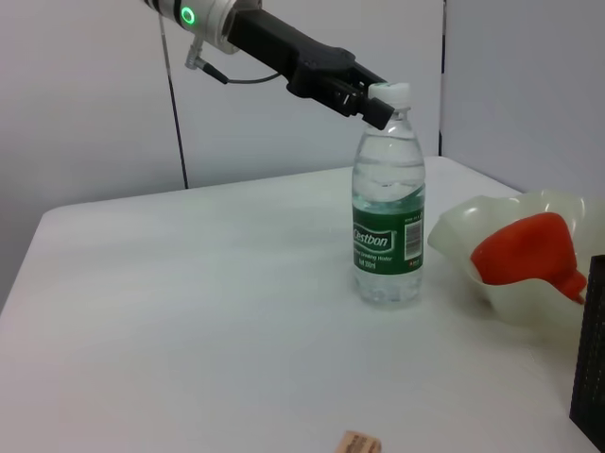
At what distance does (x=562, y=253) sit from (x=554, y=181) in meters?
0.251

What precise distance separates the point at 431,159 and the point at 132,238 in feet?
1.569

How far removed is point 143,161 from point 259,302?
0.410 metres

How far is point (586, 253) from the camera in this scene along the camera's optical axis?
1.755ft

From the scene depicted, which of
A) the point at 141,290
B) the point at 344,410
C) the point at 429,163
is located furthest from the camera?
the point at 429,163

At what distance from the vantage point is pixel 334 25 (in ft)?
2.694

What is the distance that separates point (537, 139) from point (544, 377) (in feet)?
1.266

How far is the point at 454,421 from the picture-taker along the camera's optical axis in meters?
0.361

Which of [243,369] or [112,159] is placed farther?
[112,159]

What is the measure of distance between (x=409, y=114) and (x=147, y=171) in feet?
1.337

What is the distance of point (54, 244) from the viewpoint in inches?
26.06

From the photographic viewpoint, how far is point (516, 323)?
454 millimetres

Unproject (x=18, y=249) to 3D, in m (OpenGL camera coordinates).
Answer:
(-0.416, -0.030, -0.828)

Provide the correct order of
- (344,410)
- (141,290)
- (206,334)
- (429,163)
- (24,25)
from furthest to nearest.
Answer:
(429,163), (24,25), (141,290), (206,334), (344,410)

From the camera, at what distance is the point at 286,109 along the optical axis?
854 mm

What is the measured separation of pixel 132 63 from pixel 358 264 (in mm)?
473

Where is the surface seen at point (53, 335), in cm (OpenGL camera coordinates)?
(-21.3, -8.9, -48.1)

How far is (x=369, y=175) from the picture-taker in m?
0.459

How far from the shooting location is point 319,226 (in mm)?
672

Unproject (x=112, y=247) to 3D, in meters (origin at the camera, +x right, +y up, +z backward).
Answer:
(-0.222, -0.022, -0.647)

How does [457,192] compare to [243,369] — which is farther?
[457,192]

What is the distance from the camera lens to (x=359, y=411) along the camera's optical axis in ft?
1.225

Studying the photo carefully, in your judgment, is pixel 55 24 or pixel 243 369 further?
pixel 55 24
